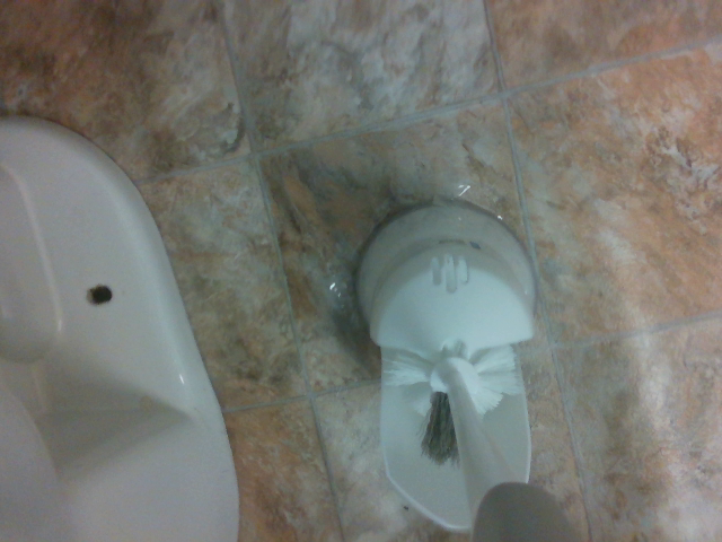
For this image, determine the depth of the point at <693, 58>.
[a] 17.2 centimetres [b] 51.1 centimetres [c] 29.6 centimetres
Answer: [b]
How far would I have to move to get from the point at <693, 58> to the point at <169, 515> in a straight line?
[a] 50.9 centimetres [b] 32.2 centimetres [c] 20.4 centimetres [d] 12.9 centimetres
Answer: [a]
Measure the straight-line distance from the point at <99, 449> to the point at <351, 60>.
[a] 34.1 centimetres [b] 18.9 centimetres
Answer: [a]
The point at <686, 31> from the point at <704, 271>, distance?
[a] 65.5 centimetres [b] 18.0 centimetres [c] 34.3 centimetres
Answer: [b]
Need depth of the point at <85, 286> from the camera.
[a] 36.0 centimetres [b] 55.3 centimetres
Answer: [b]
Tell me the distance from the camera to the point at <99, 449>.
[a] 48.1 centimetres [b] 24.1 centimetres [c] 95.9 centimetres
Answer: [a]
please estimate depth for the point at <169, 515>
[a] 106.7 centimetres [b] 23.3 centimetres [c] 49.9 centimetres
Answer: [c]
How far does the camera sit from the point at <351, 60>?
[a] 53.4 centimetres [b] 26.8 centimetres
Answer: [a]
